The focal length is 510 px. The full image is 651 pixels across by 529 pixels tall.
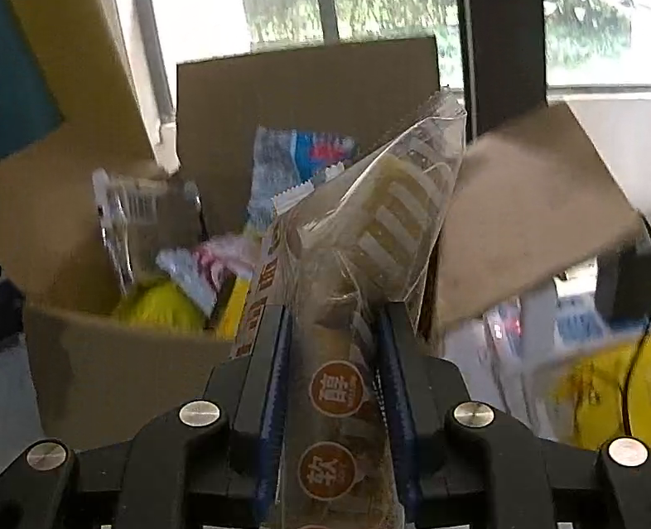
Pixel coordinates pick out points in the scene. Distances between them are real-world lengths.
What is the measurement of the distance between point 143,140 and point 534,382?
0.42 metres

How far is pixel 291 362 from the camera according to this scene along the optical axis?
11.6 centimetres

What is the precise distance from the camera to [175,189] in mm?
476

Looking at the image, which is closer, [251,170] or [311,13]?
[251,170]

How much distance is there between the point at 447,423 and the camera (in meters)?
0.08

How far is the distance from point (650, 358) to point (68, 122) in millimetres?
533

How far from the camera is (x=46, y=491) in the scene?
0.06 metres

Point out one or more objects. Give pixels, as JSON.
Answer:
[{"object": "clear-wrapped bread pack", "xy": [364, 270]}]

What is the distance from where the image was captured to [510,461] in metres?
0.07

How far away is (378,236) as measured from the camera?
127 millimetres

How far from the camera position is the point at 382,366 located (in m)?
0.11

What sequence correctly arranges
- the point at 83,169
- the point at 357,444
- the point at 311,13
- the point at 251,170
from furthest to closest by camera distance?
the point at 311,13 → the point at 251,170 → the point at 83,169 → the point at 357,444

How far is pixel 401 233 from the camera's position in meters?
0.13

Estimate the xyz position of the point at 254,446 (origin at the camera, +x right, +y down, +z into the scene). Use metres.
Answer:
(-0.011, 0.030, 0.079)

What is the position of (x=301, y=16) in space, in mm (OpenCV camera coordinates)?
(-89, -899, 1708)

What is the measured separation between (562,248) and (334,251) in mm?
153

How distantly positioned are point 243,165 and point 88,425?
280 millimetres

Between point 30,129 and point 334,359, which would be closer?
point 334,359
